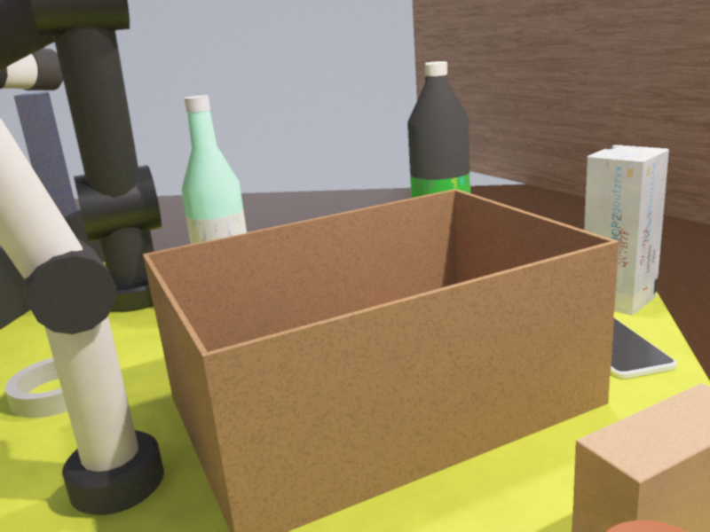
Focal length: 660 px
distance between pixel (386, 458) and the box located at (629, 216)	17.6 inches.
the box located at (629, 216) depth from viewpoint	31.1 inches.
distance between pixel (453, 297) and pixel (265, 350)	6.3 inches.
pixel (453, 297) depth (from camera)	20.7 inches.
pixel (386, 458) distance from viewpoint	21.4 inches.
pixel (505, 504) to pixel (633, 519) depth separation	4.1 inches.
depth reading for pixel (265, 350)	18.4 inches.
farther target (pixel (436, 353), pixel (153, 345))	Pixel (153, 345).
